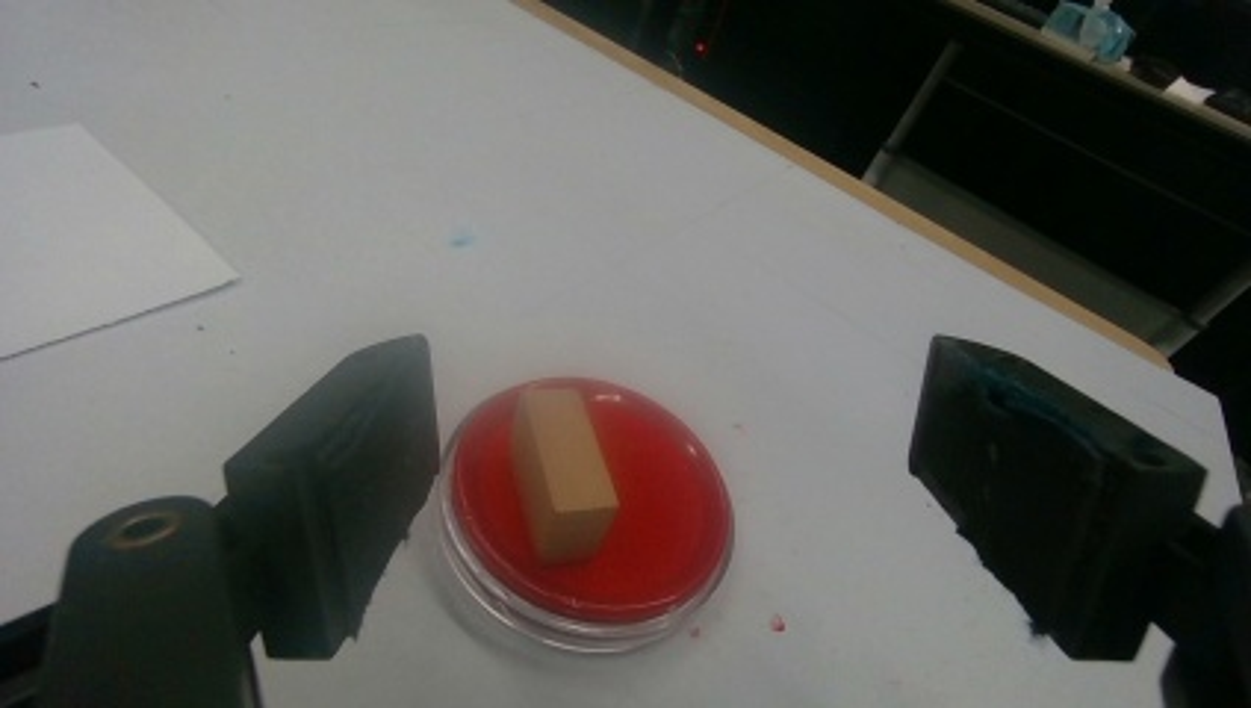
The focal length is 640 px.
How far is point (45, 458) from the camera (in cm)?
14.7
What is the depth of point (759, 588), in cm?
18.1
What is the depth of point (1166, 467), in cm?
6.4
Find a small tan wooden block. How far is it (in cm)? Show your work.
Pixel: (562, 473)
Opposite edges: (540, 390), (585, 558)
Apparent size = sqrt((585 - 540)**2 + (558 - 390)**2) = 174 px
Physical size ~ 4.1 cm
Depth = focal length * physical size / apparent size = 640 * 4.1 / 174 = 15.1 cm
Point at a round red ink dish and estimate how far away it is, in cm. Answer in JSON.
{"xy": [597, 606], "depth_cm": 14.5}
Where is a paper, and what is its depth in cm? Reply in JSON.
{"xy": [107, 258], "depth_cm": 19.4}
